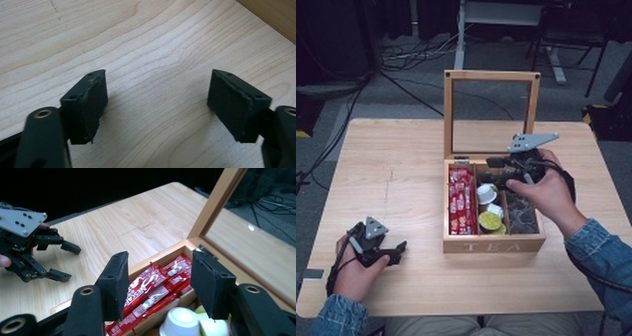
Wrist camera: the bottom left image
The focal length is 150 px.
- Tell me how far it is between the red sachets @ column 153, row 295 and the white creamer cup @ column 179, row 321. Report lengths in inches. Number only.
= 1.8
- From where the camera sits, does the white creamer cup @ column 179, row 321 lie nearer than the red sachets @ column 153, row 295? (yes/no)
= Yes.
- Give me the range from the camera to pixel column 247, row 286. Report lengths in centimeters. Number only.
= 6.7
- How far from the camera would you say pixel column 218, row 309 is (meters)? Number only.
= 0.075
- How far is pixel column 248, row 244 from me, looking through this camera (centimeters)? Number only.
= 34.7
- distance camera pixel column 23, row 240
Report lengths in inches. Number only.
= 9.9
